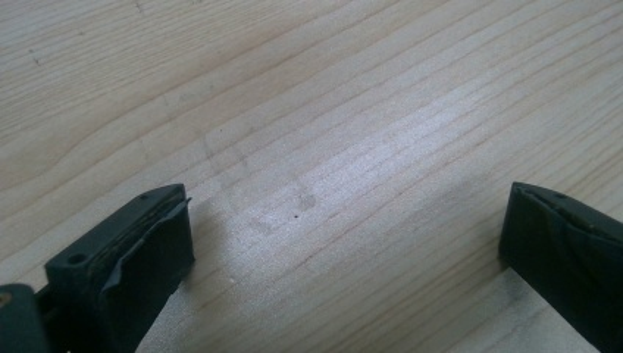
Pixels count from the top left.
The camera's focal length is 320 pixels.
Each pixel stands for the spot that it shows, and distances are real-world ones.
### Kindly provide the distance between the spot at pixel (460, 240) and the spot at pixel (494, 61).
6.9 cm

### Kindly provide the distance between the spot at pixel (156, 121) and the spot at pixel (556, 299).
12.5 cm

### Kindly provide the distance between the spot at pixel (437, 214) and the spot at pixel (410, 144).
2.4 cm

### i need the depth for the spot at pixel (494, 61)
I'd estimate 11.8 cm.

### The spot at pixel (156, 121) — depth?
About 11.1 cm from the camera.

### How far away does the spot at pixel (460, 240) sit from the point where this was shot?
Estimated at 9.8 cm.

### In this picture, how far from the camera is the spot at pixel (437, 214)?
Its depth is about 10.1 cm.

